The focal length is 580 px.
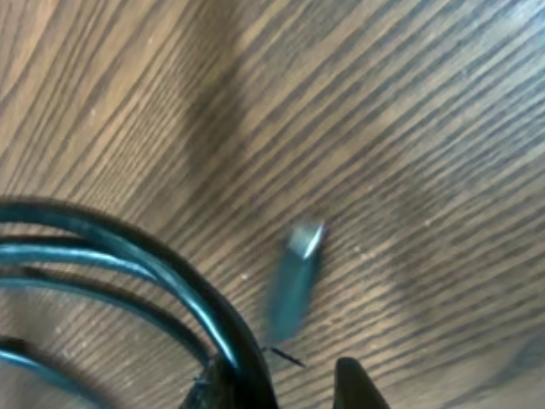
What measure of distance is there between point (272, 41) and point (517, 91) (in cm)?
5.9

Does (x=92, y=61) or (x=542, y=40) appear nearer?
(x=542, y=40)

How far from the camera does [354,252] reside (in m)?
0.140

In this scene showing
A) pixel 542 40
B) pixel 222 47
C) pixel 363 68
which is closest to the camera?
pixel 542 40

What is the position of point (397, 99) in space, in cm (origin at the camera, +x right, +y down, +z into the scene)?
(2.7, -2.2, 12.0)

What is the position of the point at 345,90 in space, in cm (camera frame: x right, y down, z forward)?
(1.6, -2.6, 12.8)

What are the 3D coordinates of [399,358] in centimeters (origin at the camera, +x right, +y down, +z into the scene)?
(3.1, 3.7, 14.1)

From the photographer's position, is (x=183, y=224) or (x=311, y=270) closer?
(x=311, y=270)

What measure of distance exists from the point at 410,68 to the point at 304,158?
0.036 meters

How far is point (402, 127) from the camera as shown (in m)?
0.121

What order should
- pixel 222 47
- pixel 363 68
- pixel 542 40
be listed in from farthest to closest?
pixel 222 47 → pixel 363 68 → pixel 542 40

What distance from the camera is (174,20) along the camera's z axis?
15.7 centimetres

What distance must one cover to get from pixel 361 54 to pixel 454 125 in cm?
2.6

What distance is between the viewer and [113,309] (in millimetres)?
223

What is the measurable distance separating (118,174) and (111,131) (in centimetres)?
1.5

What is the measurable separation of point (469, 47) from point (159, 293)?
134 mm

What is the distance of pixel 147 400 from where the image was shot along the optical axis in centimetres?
22.7

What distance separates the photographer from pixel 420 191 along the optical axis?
0.404ft

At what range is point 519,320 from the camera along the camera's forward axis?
0.117 meters

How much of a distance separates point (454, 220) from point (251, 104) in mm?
59

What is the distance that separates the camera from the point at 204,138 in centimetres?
16.3

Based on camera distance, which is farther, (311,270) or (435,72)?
(311,270)

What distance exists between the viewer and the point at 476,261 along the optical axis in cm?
12.0
